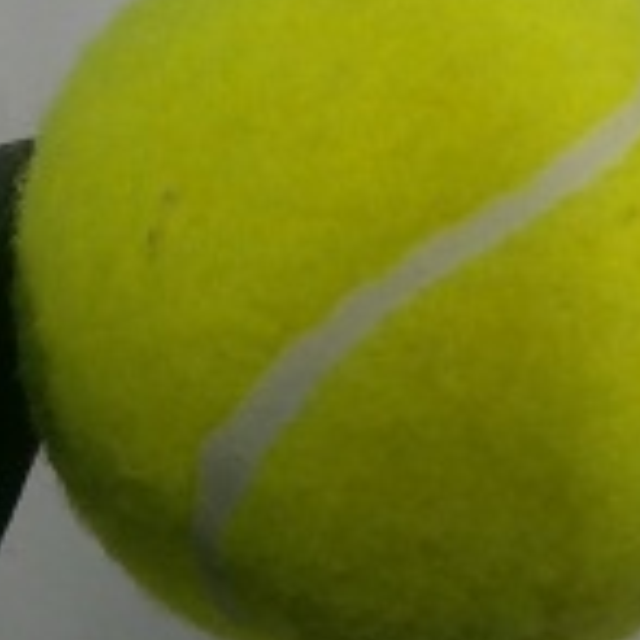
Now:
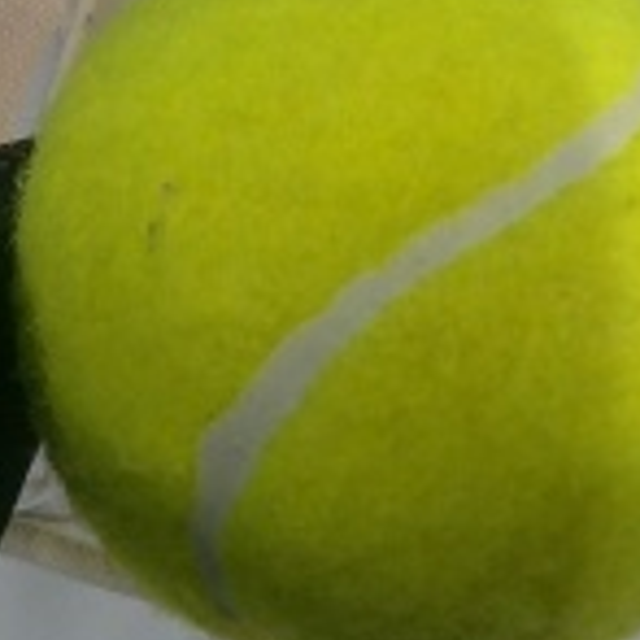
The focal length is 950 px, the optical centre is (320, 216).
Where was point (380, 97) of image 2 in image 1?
moved
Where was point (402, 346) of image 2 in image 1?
moved
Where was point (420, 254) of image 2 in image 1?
moved
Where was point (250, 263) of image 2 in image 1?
moved
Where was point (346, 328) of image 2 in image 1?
moved
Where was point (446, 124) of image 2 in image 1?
moved
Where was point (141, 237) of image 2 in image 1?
moved
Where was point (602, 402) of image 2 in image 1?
moved
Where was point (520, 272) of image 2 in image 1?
moved
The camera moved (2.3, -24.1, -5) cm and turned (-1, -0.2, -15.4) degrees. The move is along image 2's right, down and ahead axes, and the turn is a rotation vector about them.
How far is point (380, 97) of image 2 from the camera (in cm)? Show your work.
Same point in image 1: it moved, so can't triangulate
Depth by eye ≈ 6.8 cm
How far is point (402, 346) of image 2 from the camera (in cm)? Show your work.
Same point in image 1: it moved, so can't triangulate
Depth by eye ≈ 6.4 cm
